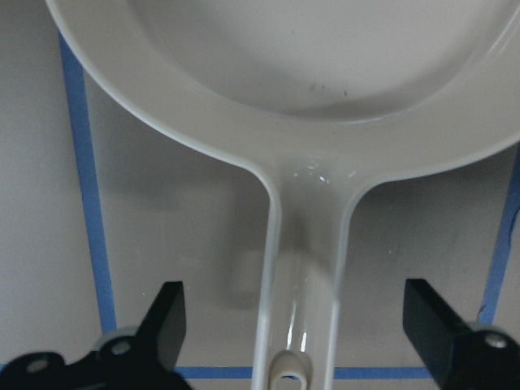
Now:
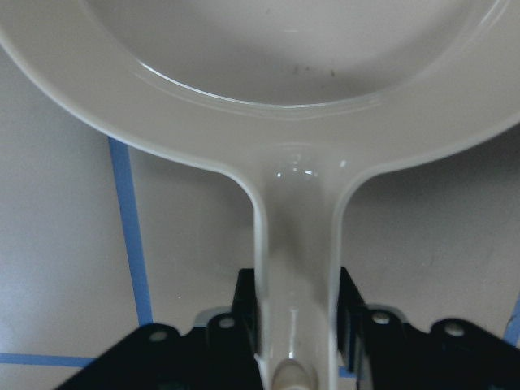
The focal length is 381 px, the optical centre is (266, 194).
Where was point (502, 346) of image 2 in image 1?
on the gripper
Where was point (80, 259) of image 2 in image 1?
[40, 253]
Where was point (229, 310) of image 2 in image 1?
on the gripper
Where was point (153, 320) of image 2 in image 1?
[116, 319]
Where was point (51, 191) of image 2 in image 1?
[10, 179]
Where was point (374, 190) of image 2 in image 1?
hidden
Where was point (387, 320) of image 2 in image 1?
on the gripper
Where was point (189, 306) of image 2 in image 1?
hidden
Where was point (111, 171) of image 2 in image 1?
[73, 157]
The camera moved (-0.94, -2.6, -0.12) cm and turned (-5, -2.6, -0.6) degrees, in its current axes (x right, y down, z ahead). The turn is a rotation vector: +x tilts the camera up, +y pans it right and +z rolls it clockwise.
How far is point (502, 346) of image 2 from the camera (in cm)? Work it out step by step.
In image 1: it moves with the camera, so can't triangulate
Depth by eye ≈ 9.6 cm
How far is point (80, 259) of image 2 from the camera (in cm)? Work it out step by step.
In image 1: (40, 253)
Lens distortion: small
With the camera's turn undone = (40, 253) rotated by (5, 2.6, 0.6) degrees = (64, 216)
Parallax in y = 216 - 259 = -43 px
Pixels from centre = 216 - 194 = 22 px
Depth = (focal length · move down - pixels from centre · move ahead) / parallax = (381 · (-2.6) - 22 · (-0.12)) / (-43) = (-990.6 - (-2.64)) / (-43) = -987.96 / (-43) = 23.0 cm
